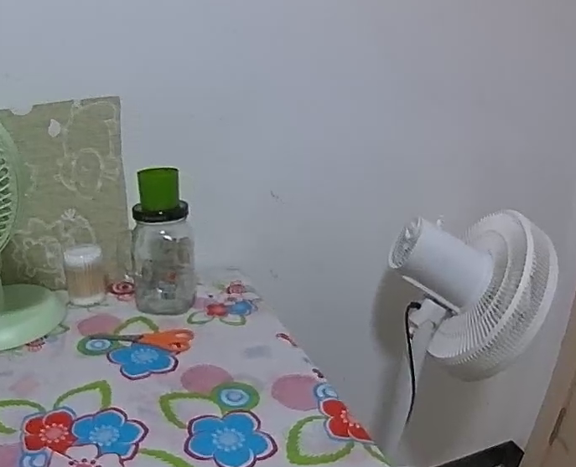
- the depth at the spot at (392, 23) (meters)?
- 0.826m
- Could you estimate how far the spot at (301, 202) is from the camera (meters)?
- 0.853m
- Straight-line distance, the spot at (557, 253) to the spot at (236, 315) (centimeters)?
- 88.1cm
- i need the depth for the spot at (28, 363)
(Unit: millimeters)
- 522mm
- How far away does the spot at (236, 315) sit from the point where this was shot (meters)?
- 0.664m
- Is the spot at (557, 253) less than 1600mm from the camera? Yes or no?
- yes
